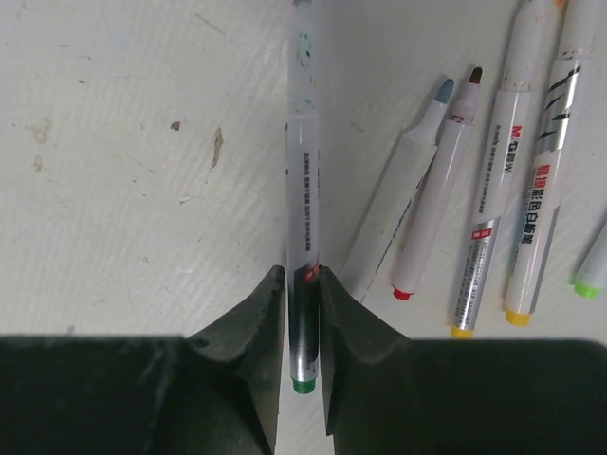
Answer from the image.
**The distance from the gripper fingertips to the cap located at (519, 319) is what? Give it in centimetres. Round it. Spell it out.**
Nine centimetres.

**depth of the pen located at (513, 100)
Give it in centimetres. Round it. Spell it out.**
Eleven centimetres.

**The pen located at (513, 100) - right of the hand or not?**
Yes.

